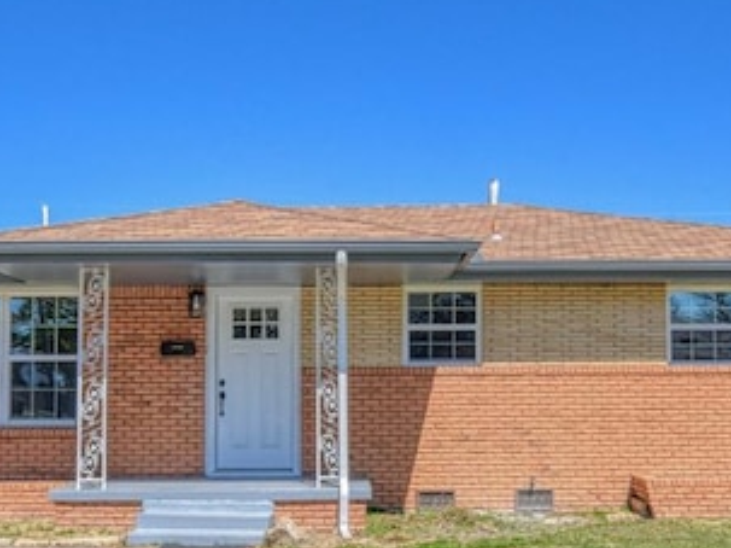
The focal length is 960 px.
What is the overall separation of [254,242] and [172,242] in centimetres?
83

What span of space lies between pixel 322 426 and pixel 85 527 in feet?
9.16

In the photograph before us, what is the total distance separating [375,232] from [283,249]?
990mm

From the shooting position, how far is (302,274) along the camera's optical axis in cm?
1105

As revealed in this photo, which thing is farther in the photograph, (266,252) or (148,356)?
(148,356)

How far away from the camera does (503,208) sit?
15738mm

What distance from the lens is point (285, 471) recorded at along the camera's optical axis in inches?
464

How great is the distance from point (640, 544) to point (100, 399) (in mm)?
5977

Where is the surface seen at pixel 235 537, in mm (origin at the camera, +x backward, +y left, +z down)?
(-9220, 1273, 2571)

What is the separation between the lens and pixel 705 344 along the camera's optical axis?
39.8 feet

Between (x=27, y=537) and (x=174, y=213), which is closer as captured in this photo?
(x=27, y=537)

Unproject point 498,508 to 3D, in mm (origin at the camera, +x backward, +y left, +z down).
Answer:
(-11740, -1646, 2907)

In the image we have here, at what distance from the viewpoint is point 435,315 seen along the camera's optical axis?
12141 millimetres

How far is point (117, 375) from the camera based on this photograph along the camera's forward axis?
39.0 feet

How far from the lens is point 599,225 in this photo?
14009mm

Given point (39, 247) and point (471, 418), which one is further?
point (471, 418)

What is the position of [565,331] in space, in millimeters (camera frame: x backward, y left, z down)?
(-12011, -2515, 734)

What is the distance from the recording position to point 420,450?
1185 centimetres

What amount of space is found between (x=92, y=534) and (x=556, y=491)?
5582 millimetres

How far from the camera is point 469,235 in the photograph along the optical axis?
12888 millimetres

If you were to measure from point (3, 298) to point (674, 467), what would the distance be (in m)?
8.72
